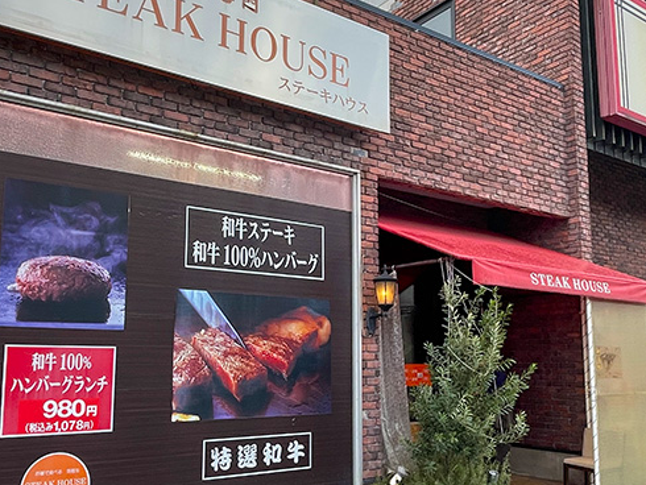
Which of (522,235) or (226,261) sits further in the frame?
(522,235)

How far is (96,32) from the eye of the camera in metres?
5.18

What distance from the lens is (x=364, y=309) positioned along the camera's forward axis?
684cm

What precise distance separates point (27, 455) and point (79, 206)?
71.9 inches

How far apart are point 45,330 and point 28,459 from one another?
90cm

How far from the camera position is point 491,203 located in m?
8.45

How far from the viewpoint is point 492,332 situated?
6404 mm

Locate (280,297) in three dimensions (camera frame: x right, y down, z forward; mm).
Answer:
(-394, 499, 6300)

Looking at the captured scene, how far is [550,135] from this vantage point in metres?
9.28

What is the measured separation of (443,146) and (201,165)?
316 centimetres

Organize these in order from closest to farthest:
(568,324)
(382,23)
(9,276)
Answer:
(9,276) → (382,23) → (568,324)

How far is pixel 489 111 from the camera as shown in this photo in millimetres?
8524

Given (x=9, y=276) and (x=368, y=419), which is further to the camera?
(x=368, y=419)

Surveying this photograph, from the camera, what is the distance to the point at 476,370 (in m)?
6.35

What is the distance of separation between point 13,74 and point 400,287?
531cm

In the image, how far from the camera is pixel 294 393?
6246 mm

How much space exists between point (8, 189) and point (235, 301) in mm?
2054

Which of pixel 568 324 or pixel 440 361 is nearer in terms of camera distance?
pixel 440 361

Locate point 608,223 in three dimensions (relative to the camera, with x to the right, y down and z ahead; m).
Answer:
(4.60, -0.31, 11.23)

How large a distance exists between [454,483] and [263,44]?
13.9ft

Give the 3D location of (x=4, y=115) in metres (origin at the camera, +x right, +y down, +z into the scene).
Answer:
(-2.32, -0.92, 4.95)

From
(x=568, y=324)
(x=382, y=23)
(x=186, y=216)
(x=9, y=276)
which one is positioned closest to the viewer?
(x=9, y=276)

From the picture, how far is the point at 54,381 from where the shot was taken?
496 cm
